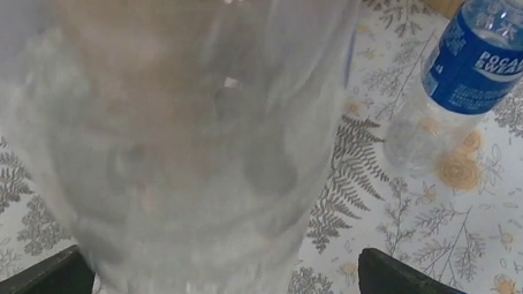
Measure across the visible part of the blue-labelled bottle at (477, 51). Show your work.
Physical span ~ 6.1 cm
Edges: (445, 31), (520, 79)
Span in the image = sqrt((520 - 445)**2 + (79 - 31)**2) = 89 px
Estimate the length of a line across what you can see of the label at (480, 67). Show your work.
Physical span ~ 5.9 cm
Edges: (439, 43), (512, 86)
Span in the image = sqrt((512 - 439)**2 + (86 - 43)**2) = 85 px
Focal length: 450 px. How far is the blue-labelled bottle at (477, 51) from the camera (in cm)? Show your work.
Distance = focal length * physical span / span in the image = 450 * 6.1 / 89 = 30.8 cm
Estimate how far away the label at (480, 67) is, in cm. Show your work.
Distance = focal length * physical span / span in the image = 450 * 5.9 / 85 = 31.2 cm
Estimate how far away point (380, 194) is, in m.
0.426
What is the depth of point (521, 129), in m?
0.458
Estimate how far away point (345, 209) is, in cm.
42.0
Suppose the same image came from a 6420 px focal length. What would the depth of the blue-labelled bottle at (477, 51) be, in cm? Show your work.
Distance = focal length * physical span / span in the image = 6420 * 6.1 / 89 = 440.0 cm
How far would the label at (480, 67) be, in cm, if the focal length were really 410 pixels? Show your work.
Distance = focal length * physical span / span in the image = 410 * 5.9 / 85 = 28.5 cm
